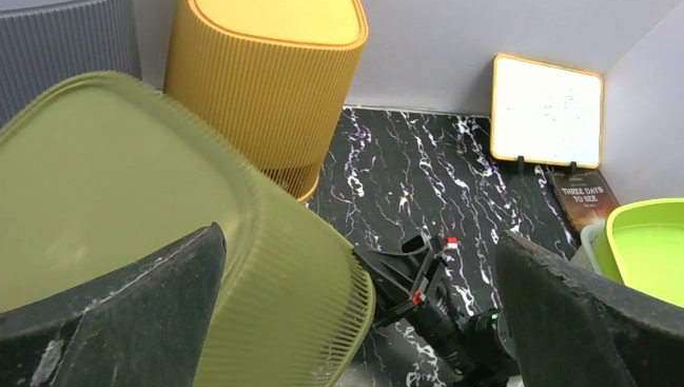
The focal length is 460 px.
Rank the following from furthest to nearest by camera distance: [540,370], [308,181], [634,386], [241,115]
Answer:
[308,181] > [241,115] > [540,370] > [634,386]

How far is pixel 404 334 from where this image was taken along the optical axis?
65.6 cm

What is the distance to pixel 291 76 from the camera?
0.49 m

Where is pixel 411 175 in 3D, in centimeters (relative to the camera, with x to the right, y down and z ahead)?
(12.8, -3.3, 83.2)

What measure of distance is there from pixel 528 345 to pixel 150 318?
9.2 cm

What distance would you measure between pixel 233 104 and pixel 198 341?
1.352ft

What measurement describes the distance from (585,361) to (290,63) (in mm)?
431

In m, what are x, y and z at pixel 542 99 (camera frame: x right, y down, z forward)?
(0.421, -0.197, 0.929)

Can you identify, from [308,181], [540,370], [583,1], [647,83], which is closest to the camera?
[540,370]

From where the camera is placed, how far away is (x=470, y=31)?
82.1 cm

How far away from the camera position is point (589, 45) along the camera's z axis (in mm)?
907

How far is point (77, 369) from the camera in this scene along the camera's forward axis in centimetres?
7.2

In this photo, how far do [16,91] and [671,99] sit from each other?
1032 millimetres

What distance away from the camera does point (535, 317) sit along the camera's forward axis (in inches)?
4.46

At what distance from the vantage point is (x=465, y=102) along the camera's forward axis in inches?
38.04

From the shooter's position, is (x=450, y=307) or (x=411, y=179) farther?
(x=411, y=179)

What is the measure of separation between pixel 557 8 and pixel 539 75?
5.86 inches

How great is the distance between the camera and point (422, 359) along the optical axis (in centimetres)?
64.5

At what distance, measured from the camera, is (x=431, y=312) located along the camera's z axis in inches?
20.68

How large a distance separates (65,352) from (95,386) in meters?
0.01

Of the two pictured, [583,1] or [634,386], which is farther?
[583,1]

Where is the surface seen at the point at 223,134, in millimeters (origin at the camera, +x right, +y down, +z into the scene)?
(-139, -70, 543)

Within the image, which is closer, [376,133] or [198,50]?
[198,50]
